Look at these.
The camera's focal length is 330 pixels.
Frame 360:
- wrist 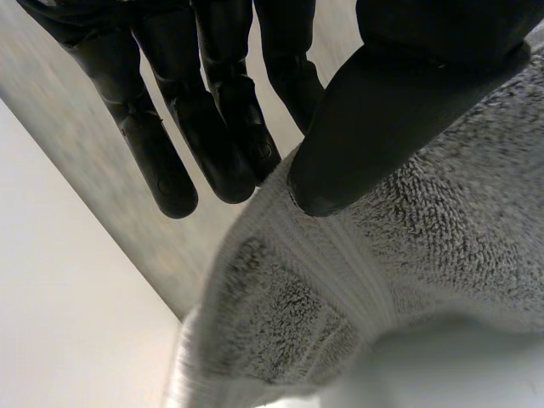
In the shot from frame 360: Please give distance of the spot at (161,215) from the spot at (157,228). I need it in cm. About 3.1 cm apart.
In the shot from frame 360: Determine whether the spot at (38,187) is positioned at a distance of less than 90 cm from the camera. yes
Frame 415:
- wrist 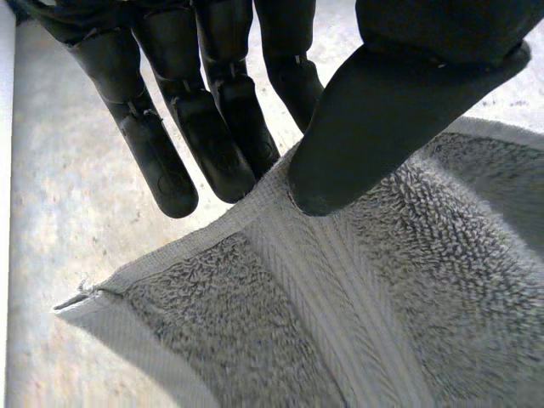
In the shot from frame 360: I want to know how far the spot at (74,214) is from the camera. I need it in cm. It's about 63.8 cm away.
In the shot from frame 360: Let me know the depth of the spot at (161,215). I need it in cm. 70.8 cm, roughly.
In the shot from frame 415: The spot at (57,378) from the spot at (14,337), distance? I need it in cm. Just about 10.9 cm.
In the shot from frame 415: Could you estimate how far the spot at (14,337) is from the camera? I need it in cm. Estimated at 52.1 cm.
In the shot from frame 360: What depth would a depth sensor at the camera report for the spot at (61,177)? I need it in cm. Maybe 65.8 cm.
